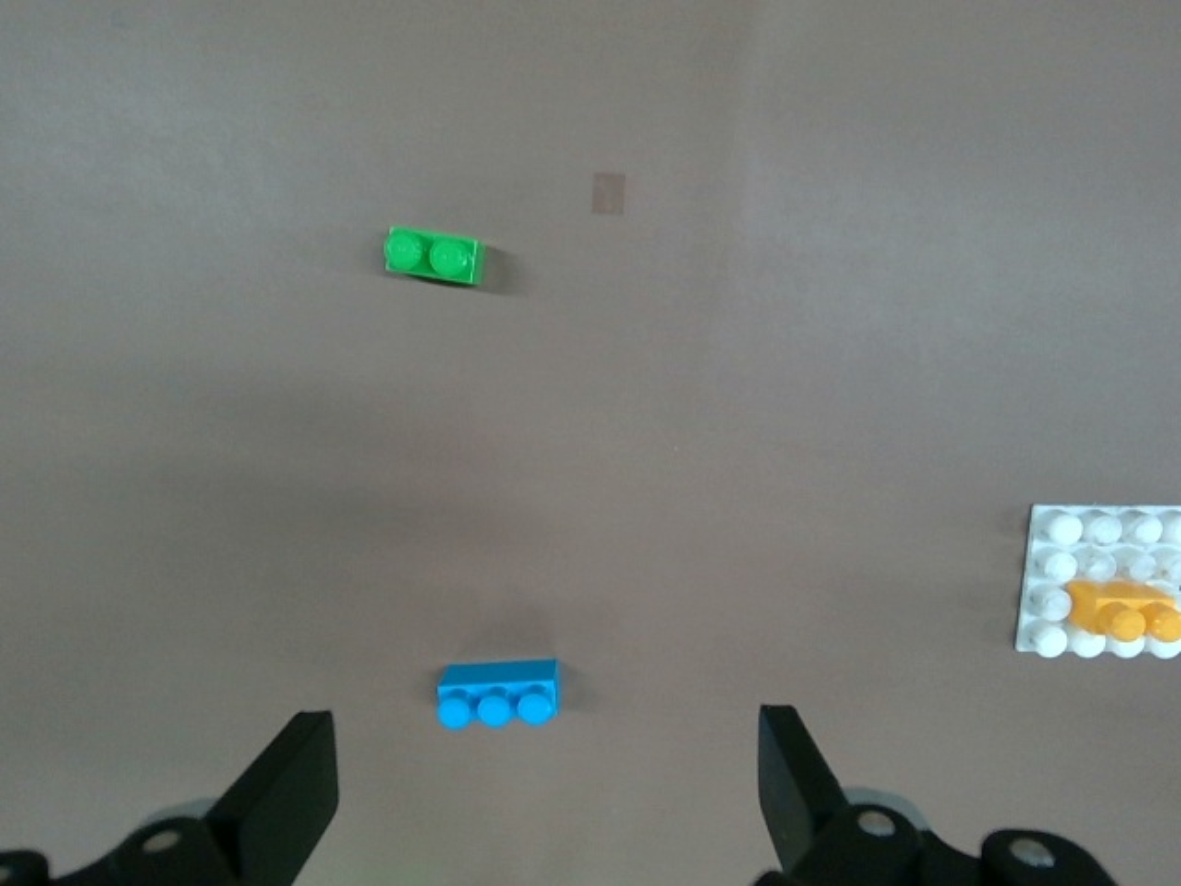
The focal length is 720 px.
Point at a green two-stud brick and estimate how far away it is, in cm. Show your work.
Pixel: (419, 253)
Opposite edges: (384, 247), (483, 263)
Span in pixels = sqrt((483 - 384)^2 + (263 - 247)^2) = 100 px
Real span: about 6.9 cm
Distance = focal length * real span / span in pixels = 720 * 6.9 / 100 = 49.7 cm
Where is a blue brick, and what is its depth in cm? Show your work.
Pixel: (489, 693)
Opposite edges: (437, 697), (560, 691)
Span in pixels = sqrt((560 - 437)^2 + (697 - 691)^2) = 123 px
Real span: about 10.0 cm
Distance = focal length * real span / span in pixels = 720 * 10.0 / 123 = 58.5 cm
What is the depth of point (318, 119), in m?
0.528
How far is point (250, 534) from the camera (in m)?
0.590
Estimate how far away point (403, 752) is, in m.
0.627
